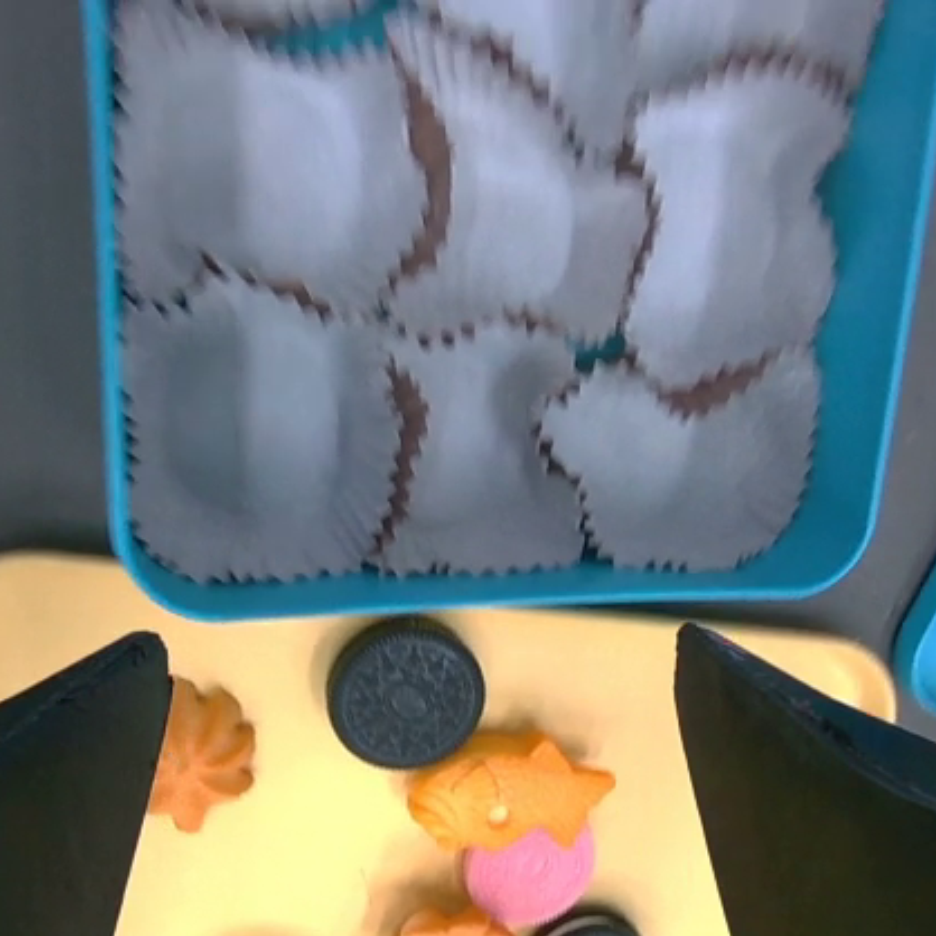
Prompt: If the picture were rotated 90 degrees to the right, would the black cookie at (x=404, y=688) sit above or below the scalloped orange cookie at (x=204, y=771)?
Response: below

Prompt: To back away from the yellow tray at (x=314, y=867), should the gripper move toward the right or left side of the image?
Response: right

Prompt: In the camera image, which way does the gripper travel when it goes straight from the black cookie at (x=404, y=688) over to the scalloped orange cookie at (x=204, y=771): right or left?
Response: left

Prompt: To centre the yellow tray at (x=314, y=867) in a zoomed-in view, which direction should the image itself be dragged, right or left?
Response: right

